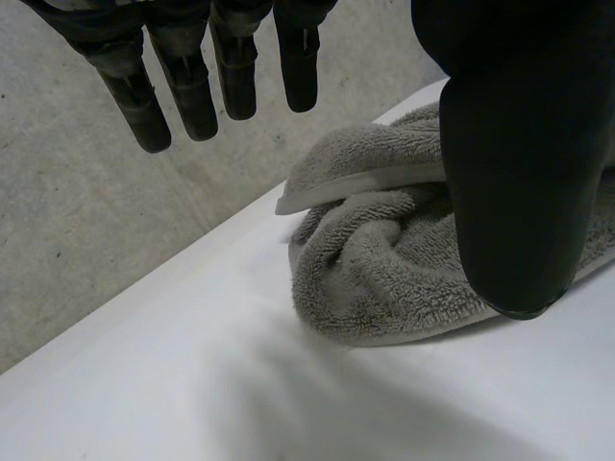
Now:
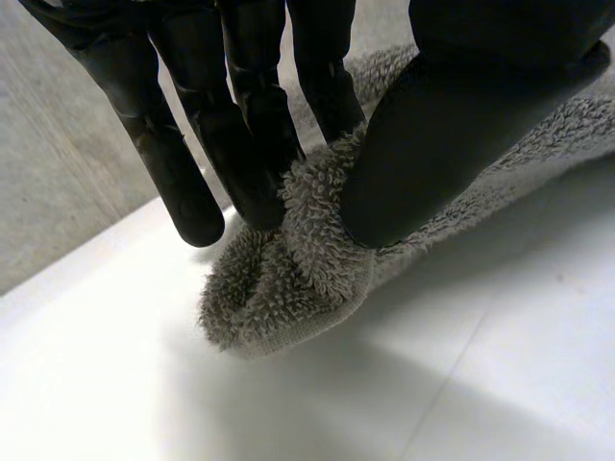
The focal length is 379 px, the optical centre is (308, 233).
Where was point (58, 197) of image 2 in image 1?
[164, 212]
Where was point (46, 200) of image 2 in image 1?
[156, 214]
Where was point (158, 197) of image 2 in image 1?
[240, 211]
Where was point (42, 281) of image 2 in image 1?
[153, 279]
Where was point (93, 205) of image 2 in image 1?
[190, 218]
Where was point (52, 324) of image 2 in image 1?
[163, 310]
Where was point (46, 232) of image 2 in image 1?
[155, 240]
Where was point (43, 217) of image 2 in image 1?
[154, 228]
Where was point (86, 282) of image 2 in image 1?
[187, 279]
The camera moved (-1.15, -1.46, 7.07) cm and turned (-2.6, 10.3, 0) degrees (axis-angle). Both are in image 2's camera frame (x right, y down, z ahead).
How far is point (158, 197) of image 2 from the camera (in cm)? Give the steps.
Match in image 1: (240, 211)
Lens distortion: small
Without the rotation = (240, 211) rotated by (2.6, -10.3, 0) degrees = (166, 192)
Shift in x = 166 - 158 = 8 px, too small to triangulate
Estimated depth ~ 59.7 cm
